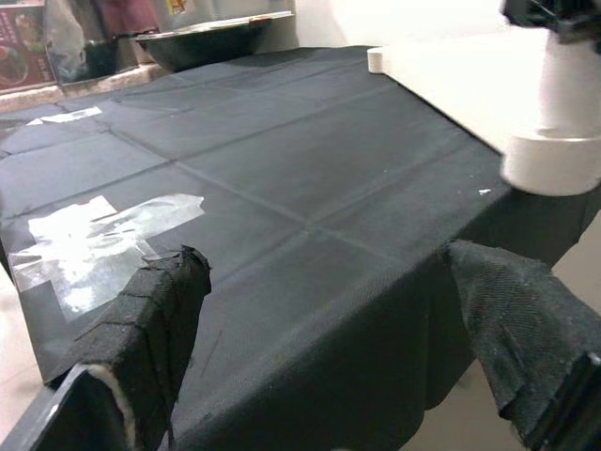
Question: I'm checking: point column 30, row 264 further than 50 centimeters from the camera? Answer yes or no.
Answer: no

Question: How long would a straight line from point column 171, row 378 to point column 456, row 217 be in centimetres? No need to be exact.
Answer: approx. 19 centimeters

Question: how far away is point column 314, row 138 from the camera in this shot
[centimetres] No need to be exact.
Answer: approx. 39 centimeters

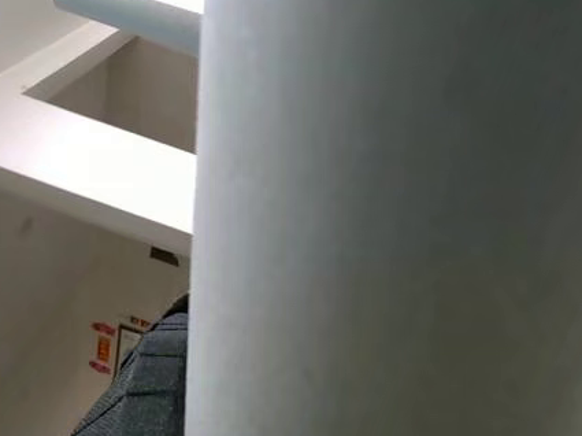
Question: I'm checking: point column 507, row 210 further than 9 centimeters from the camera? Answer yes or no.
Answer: no

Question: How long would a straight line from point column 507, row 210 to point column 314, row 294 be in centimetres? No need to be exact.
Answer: approx. 2 centimeters

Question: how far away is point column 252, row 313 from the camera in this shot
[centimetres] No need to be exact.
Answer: approx. 6 centimeters

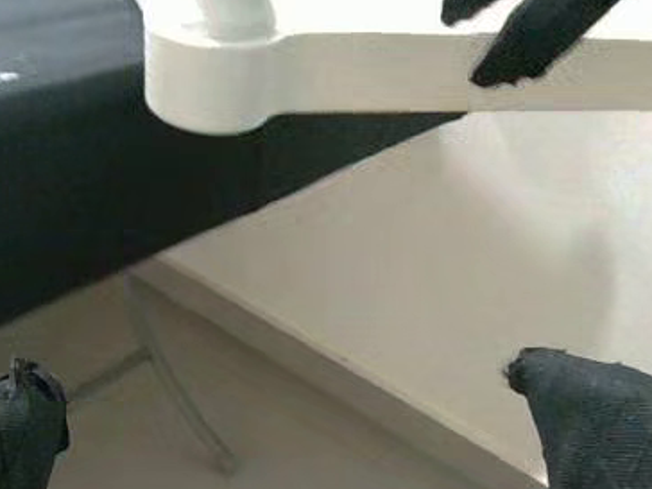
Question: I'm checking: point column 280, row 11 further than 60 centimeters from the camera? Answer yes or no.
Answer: no

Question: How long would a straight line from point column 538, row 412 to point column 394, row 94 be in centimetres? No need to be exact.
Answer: approx. 23 centimeters

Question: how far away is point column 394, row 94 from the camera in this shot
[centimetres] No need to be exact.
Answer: approx. 31 centimeters

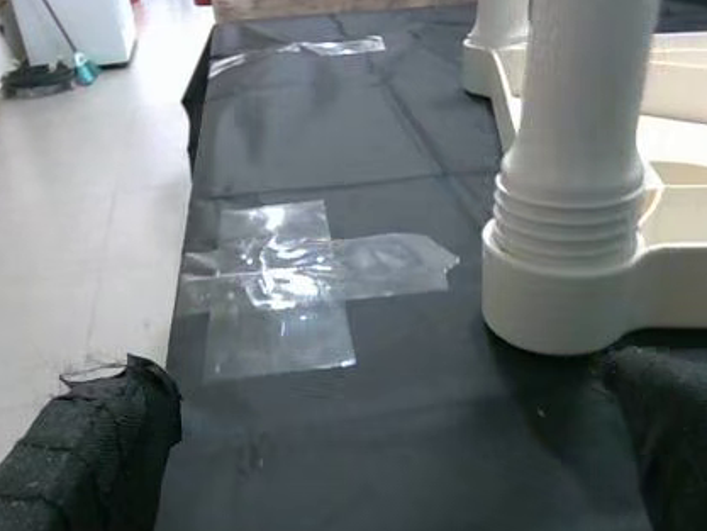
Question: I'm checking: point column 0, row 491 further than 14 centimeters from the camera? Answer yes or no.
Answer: no

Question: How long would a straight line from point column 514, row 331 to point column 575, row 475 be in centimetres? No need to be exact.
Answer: approx. 6 centimeters

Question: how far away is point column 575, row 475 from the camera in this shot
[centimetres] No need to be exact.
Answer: approx. 18 centimeters

